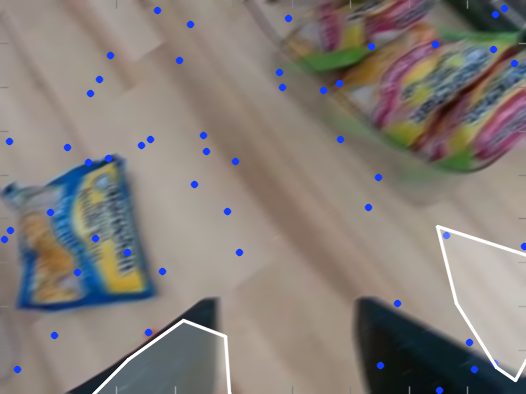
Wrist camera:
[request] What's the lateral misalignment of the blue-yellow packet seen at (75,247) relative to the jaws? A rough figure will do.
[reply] left: 166 mm
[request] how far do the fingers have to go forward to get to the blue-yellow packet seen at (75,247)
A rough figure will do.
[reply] 256 mm
